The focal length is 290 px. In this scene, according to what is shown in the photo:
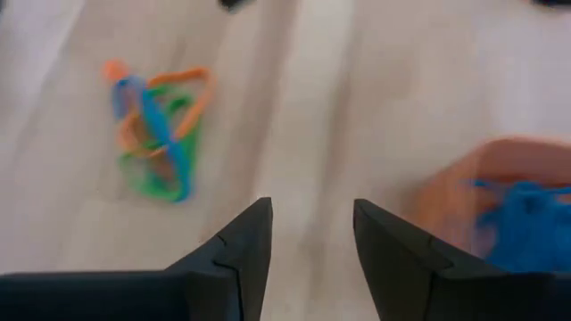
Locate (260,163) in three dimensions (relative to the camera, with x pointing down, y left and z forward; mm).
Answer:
(1, 16, 182)

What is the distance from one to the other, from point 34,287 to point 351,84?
20.0 cm

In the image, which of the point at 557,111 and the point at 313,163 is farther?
the point at 557,111

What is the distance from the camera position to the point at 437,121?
0.208 metres

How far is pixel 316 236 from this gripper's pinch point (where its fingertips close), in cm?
7.1

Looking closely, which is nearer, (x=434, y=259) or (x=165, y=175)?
(x=434, y=259)

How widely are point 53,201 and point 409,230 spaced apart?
18.2 centimetres

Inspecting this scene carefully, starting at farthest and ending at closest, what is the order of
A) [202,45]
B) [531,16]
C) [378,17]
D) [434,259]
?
[531,16] → [378,17] → [202,45] → [434,259]

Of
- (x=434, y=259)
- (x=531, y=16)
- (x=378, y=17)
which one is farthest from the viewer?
(x=531, y=16)

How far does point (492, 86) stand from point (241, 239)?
24.2 cm

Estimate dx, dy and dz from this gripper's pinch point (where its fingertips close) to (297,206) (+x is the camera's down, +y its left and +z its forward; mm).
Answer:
(9, 4, 69)

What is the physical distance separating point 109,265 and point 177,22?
160mm

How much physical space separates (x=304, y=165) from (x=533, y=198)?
138 millimetres

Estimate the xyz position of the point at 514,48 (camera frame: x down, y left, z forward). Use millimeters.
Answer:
(-94, -188, 237)

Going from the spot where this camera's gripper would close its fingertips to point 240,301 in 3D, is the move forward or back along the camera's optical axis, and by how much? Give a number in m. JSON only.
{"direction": "back", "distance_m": 0.045}

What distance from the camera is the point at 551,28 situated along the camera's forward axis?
0.817 ft

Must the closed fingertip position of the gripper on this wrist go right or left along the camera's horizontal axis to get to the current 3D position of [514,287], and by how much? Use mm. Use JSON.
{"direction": "right", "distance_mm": 22}

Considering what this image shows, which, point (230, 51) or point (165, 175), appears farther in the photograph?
point (230, 51)

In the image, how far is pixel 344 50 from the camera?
8.36 inches

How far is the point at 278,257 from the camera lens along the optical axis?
0.554ft

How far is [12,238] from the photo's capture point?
152 mm

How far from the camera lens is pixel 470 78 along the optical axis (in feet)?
0.730

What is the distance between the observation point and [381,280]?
0.081 metres

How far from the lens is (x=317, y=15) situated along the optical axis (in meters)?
0.217

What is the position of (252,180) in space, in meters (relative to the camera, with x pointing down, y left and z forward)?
(0.011, 0.022, 0.178)

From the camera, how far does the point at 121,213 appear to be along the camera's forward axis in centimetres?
16.3
